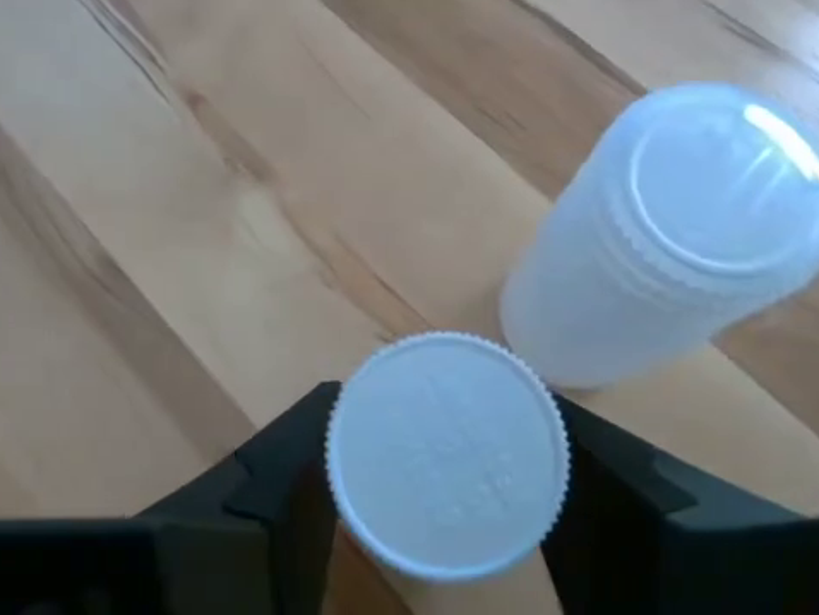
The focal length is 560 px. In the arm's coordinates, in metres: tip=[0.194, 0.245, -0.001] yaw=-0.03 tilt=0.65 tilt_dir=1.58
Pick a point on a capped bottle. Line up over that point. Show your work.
Capped bottle: at (448, 447)
Where the gripper would land: (438, 400)
Offset right in the picture ≈ -0.003 m
Offset up in the picture ≈ -0.011 m
Picture right, in the arm's axes = (cos(yaw), sin(yaw)) = (cos(-0.03), sin(-0.03)) = (1.000, -0.030)
Picture up, in the arm's axes = (-sin(yaw), cos(yaw)) = (0.030, 1.000)
Move = offset right × picture right + offset up × picture up = -0.003 × (1.000, -0.030) + (-0.011) × (0.030, 1.000) = (-0.003, -0.011) m
Goal = tip + move = (0.194, 0.245) + (-0.003, -0.011) = (0.191, 0.234) m
Distance to move = √((-0.003)² + (-0.011)²) = 0.011 m
Lined up to begin with (within 0.02 m)? 0.011 < 0.02, so yes
